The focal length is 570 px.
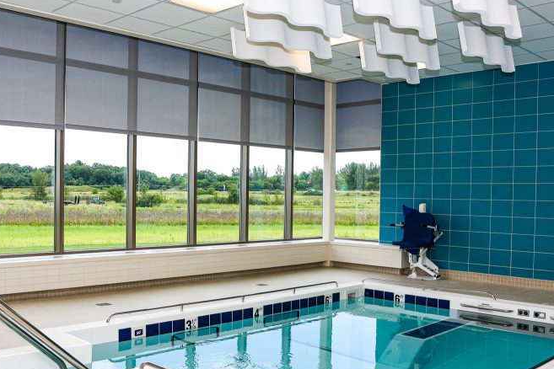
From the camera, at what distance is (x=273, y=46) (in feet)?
19.9

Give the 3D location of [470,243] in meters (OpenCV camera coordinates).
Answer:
(2.85, 0.89, 8.63)

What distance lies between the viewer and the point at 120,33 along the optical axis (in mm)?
7153

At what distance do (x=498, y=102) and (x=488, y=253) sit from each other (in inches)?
85.4

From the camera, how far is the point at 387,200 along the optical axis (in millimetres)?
9576

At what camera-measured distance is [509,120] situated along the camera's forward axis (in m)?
8.34

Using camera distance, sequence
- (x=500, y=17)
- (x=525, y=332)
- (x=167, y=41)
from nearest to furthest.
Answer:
(x=500, y=17) → (x=525, y=332) → (x=167, y=41)

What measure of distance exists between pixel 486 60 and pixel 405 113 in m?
3.11

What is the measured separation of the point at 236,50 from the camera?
6022 mm

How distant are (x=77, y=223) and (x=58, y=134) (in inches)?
44.0

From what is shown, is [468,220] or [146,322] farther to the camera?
[468,220]

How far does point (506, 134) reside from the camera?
27.5ft

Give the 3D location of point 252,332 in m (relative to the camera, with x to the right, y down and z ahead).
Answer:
(-0.26, 1.55, 5.89)

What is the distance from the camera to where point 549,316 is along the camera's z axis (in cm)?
641

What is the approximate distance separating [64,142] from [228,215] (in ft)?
9.42

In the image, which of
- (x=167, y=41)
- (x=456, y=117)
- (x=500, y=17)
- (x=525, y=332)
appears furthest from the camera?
(x=456, y=117)

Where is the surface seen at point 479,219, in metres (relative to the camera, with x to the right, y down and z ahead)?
(2.96, 0.52, 8.56)

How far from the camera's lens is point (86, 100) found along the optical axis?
6916 millimetres

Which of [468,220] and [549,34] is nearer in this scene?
[549,34]

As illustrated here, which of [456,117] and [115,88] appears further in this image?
[456,117]

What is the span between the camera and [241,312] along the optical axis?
6.13m

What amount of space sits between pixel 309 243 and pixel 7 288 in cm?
490

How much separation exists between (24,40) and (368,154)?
5.78 metres
